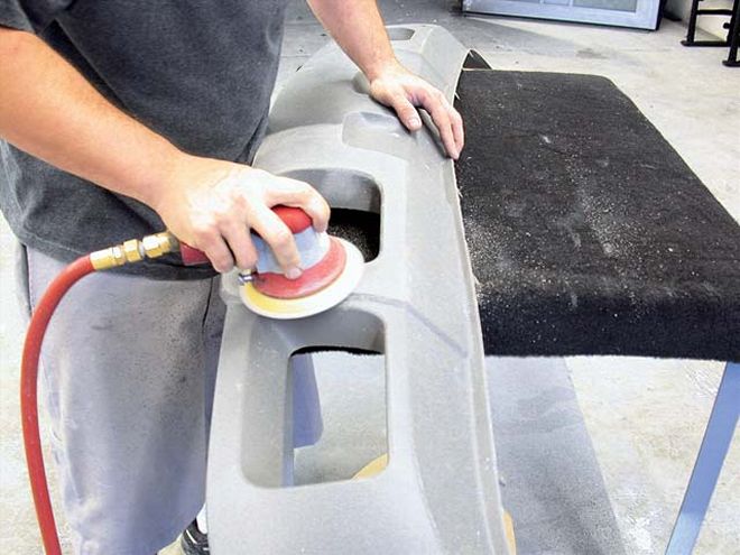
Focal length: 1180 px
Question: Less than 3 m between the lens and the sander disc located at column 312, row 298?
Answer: Yes

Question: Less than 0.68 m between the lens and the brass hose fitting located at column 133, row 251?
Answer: No

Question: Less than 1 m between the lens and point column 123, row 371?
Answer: No

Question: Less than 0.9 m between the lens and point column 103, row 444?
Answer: No

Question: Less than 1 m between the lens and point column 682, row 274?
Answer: No

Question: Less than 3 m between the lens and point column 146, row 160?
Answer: Yes

